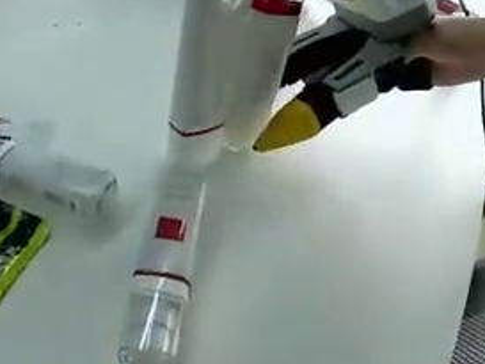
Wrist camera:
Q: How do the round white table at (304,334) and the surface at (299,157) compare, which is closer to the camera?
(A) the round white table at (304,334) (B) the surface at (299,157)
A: A
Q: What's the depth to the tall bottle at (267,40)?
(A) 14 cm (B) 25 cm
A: B
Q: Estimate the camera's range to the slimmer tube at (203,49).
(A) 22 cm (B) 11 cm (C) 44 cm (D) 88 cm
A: A
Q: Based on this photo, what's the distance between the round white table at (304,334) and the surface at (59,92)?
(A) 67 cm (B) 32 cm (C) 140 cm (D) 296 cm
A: B
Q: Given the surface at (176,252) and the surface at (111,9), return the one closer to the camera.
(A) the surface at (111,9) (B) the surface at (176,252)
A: B
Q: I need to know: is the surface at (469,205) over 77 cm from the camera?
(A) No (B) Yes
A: A
